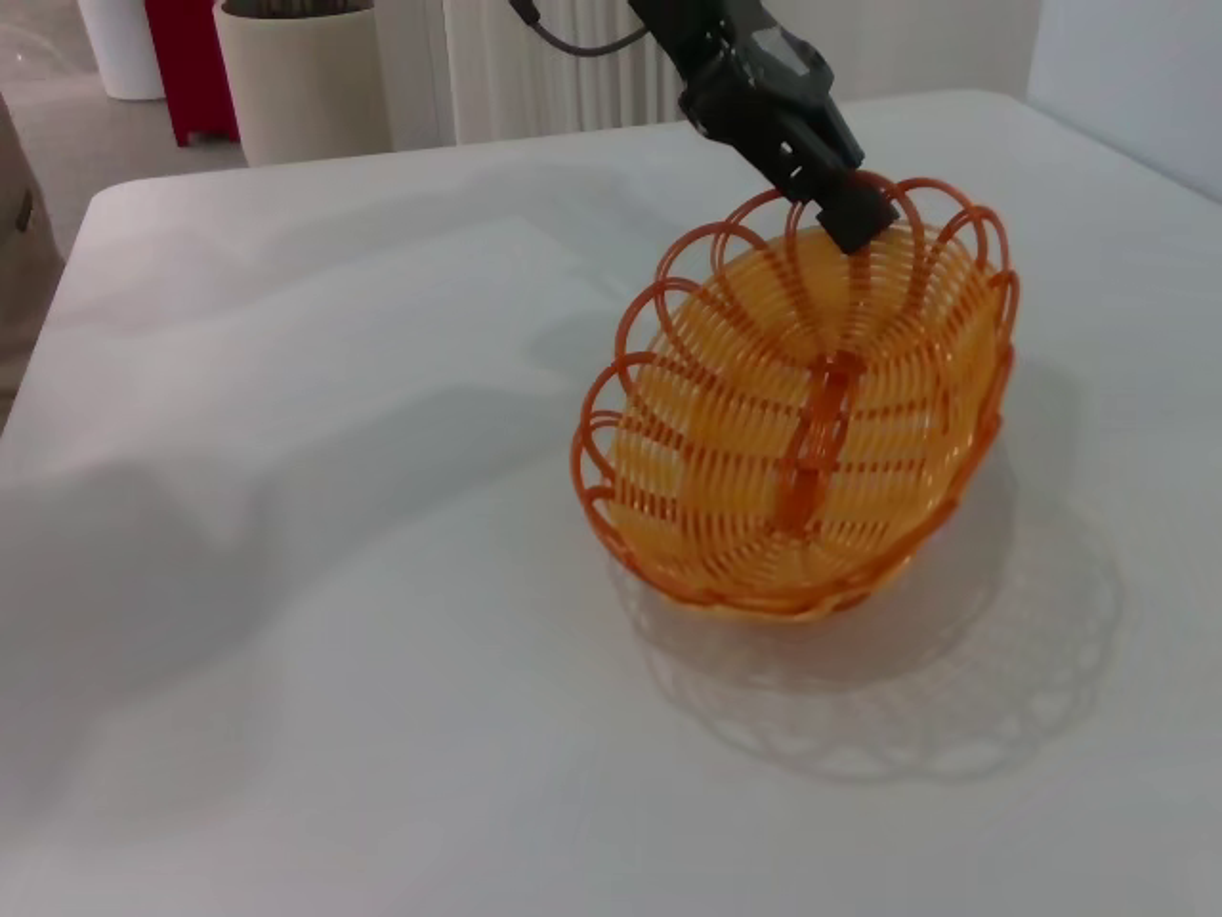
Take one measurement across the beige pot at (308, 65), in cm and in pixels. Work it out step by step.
Actual size ≈ 24.5 cm
Opposite edges: (230, 85), (380, 66)
Size in the image = √((380 - 230)² + (85 - 66)²) = 151 px
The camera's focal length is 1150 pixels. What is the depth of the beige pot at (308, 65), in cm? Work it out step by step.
Distance = focal length · actual size / size in the image = 1150 · 24.5 / 151 = 186.6 cm
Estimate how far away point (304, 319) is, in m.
0.523
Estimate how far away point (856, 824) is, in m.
0.277
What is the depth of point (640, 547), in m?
0.354
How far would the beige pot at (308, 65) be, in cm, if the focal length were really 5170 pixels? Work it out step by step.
Distance = focal length · actual size / size in the image = 5170 · 24.5 / 151 = 838.8 cm
